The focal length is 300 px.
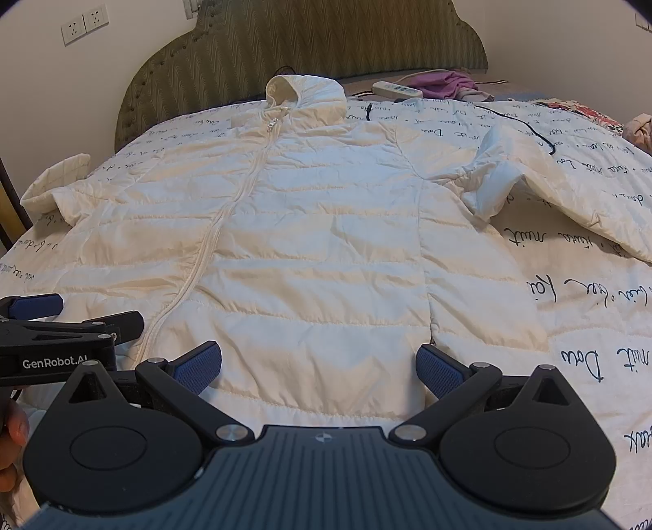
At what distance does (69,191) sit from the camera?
1.056 ft

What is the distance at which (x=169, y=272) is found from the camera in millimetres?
232

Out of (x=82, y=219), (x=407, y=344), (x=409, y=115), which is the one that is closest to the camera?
(x=407, y=344)

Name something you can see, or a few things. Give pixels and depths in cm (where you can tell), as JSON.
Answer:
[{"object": "bedspread", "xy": [579, 294], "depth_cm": 17.8}, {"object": "white quilted hooded jacket", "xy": [326, 228], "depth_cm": 24.7}, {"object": "black cable", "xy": [527, 124]}, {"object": "white power strip", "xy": [397, 90], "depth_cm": 78.0}]

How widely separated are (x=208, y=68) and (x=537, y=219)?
1053mm

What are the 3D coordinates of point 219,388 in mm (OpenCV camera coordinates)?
(-57, 62, 152)

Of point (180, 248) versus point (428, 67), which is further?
point (428, 67)

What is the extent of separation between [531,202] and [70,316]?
46.4 centimetres

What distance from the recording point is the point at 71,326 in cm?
11.6

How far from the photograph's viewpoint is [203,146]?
1.397ft

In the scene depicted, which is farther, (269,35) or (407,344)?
(269,35)

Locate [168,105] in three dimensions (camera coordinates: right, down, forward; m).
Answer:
(-0.521, -0.573, 0.817)

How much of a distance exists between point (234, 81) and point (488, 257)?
1054 millimetres

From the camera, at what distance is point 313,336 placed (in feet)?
0.56

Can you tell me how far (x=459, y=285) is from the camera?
187 millimetres

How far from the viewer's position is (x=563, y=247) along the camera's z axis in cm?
21.5

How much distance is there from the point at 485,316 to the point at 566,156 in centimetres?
39.5

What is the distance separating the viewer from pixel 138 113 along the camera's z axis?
775 millimetres
